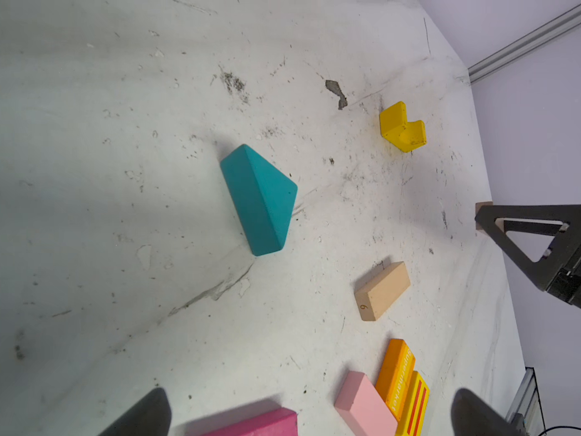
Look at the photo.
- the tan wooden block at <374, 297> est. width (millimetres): 30
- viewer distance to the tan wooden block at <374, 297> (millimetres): 243
